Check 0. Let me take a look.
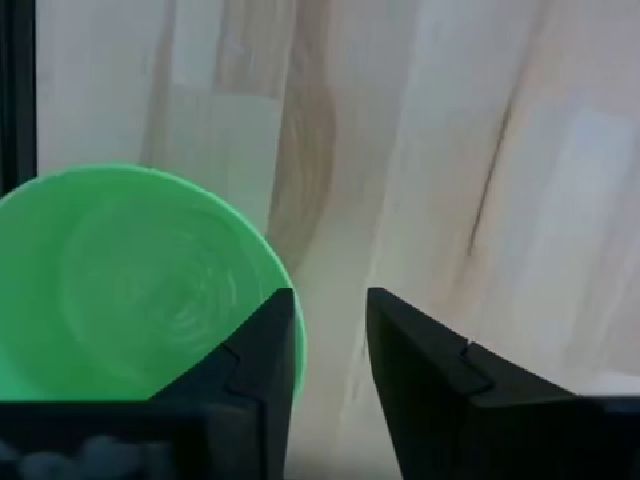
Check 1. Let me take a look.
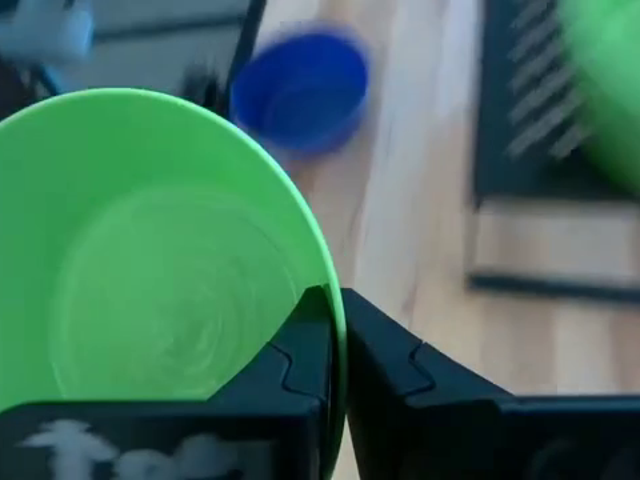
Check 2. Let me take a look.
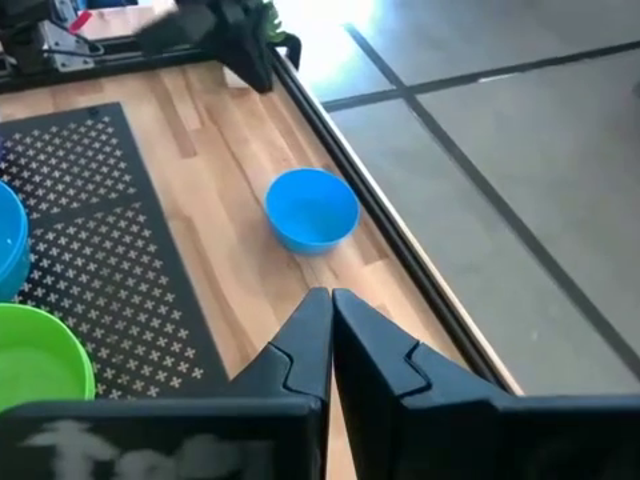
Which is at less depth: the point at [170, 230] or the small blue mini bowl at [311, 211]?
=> The point at [170, 230] is nearer.
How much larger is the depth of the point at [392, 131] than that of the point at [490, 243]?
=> The point at [392, 131] is farther by 28.3 cm.
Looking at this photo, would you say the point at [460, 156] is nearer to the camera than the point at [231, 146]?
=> nope
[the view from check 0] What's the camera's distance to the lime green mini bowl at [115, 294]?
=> Approximately 17.9 cm.
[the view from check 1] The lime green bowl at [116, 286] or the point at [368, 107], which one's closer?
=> The lime green bowl at [116, 286], I think.
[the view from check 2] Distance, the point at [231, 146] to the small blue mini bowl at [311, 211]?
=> roughly 16.1 cm
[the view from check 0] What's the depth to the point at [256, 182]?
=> Maybe 17.0 cm.
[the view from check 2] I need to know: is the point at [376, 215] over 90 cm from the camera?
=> nope
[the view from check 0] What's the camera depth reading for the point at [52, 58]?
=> Close to 15.7 cm.
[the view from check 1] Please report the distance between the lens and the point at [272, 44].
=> Its depth is about 37.9 cm.
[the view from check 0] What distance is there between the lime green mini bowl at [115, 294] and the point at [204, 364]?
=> Estimated: 13.0 cm.
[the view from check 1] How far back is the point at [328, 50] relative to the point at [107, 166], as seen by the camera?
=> I'd say 25.5 cm.
